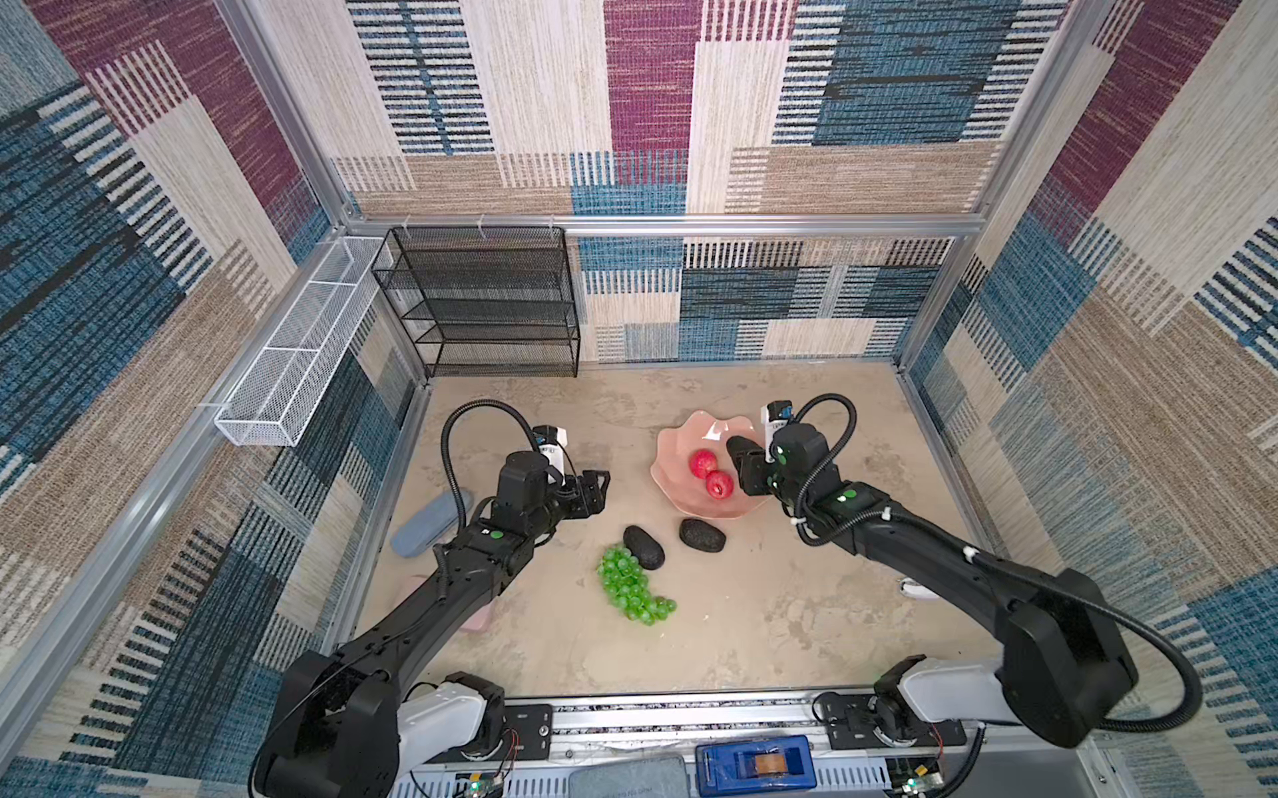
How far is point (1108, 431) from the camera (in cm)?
72.0
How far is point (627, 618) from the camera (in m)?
0.82
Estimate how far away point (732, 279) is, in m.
1.10
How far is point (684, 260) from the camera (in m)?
1.06
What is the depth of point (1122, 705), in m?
0.44
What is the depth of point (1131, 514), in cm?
69.1
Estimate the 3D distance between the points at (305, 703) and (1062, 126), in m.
1.22
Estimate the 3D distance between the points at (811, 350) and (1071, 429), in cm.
56.1
